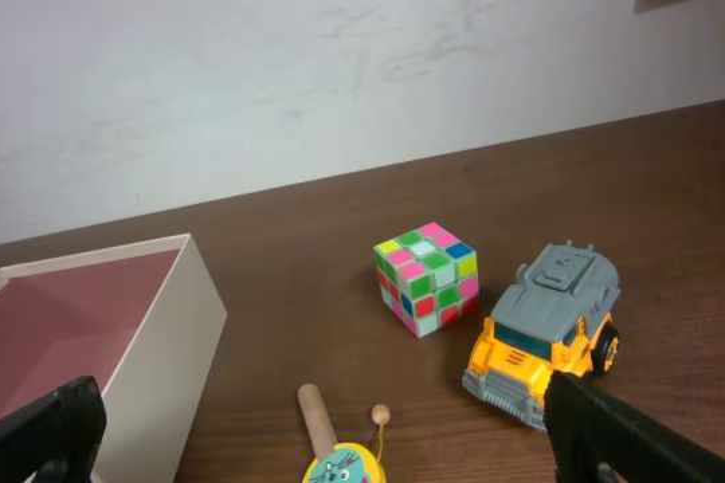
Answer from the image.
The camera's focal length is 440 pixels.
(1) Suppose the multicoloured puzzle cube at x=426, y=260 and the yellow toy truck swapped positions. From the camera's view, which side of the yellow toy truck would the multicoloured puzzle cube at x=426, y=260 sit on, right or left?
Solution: right
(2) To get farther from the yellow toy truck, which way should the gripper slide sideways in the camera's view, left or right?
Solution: left
